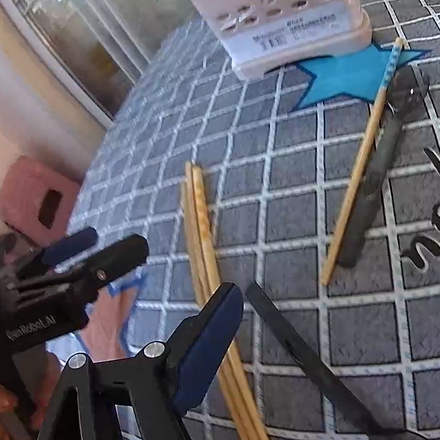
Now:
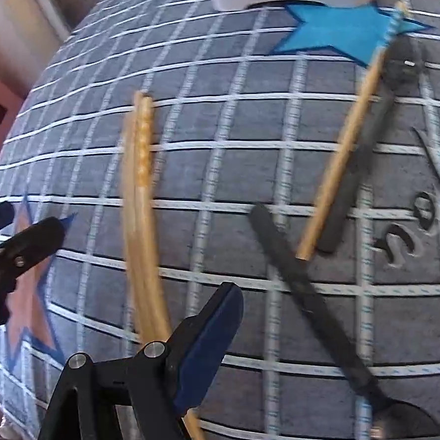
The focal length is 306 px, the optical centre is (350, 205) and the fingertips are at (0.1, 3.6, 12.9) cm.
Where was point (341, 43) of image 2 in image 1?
[352, 88]
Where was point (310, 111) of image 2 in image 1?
[335, 153]
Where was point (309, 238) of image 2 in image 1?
[330, 260]
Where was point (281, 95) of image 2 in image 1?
[308, 145]
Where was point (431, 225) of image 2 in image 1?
out of view
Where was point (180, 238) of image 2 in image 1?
[242, 278]
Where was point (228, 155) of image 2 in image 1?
[274, 204]
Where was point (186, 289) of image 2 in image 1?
[252, 319]
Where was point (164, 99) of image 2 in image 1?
[212, 166]
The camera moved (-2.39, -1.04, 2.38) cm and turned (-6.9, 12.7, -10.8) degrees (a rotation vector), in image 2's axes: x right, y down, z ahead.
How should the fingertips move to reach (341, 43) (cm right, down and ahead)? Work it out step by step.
In image 1: (352, 88)
Lens distortion: too large to triangulate
Depth by eye ≈ 20.8 cm
Right of the camera ≈ -0.7 cm
Down from the camera ≈ -12.2 cm
Offset = (right, down, depth) - fingertips = (-0.7, -12.2, 20.8) - (0.1, 3.6, 12.9) = (-0.8, -15.8, 7.9) cm
Between the fingers? no
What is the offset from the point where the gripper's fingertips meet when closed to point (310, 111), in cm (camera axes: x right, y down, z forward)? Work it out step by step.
In image 1: (335, 153)
Lens distortion: small
Corrected for the turn = (335, 153) rotated by (6.9, -12.7, 10.8) degrees = (278, 103)
Shift in x = 278 - 310 = -32 px
Pixels from centre = 278 - 350 = -72 px
Depth = (focal length · move right - pixels from centre · move ahead) / shift = (306 · (-2.39) - (-72) · 2.38) / (-32) = (-731.34 - (-171.36)) / (-32) = -559.98 / (-32) = 17.5 cm
Right of the camera ≈ -2.4 cm
Down from the camera ≈ -5.6 cm
Offset = (right, down, depth) - fingertips = (-2.4, -5.6, 17.5) - (0.1, 3.6, 12.9) = (-2.5, -9.2, 4.6) cm
Between the fingers? no
